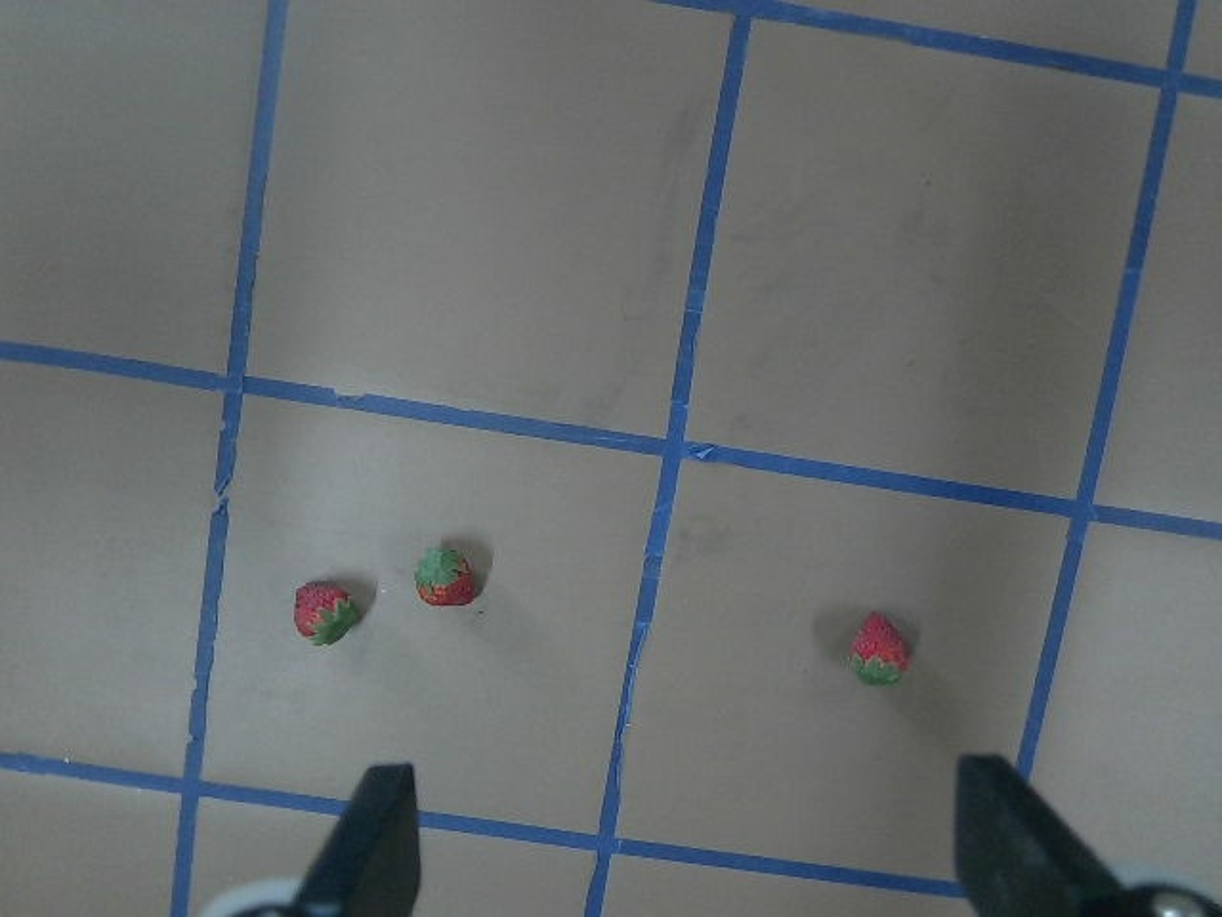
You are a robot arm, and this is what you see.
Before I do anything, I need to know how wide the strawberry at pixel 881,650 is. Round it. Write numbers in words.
three centimetres
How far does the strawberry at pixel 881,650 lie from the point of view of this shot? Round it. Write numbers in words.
forty-nine centimetres
